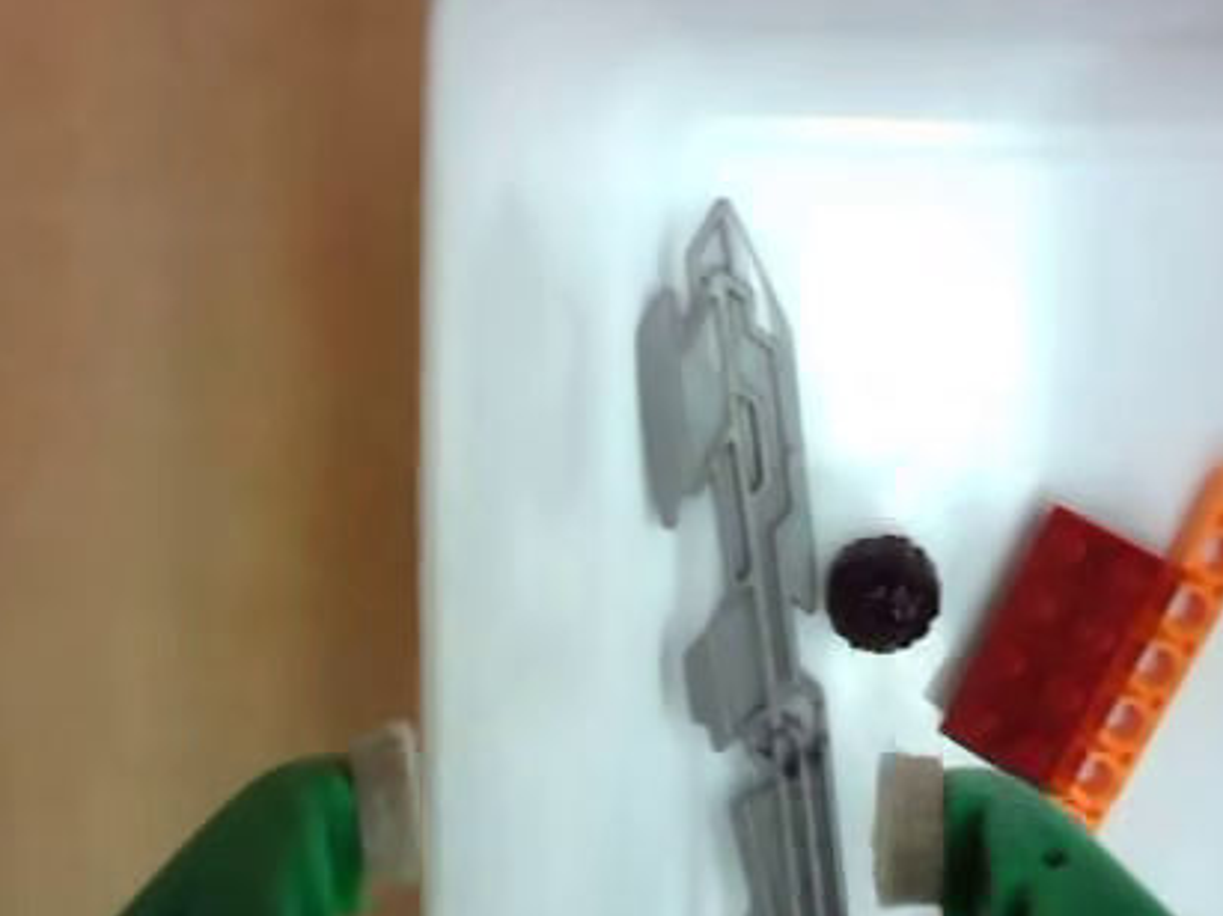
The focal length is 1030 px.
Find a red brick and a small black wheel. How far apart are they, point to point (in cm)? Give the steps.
Red brick: at (1054, 646), depth ~ 19.5 cm
Small black wheel: at (879, 596), depth ~ 19.2 cm
Offset in the image plane ~ 3.5 cm
Depth offset = 19.5 - 19.2 = 0.3 cm
Distance = sqrt(offset in the image plane**2 + depth offset**2) = sqrt(3.5**2 + 0.3**2) = 3.5 cm
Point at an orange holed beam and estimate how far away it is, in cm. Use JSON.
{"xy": [1179, 637], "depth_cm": 19.5}
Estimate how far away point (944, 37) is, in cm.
17.4
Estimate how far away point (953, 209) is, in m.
0.19
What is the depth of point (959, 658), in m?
0.20
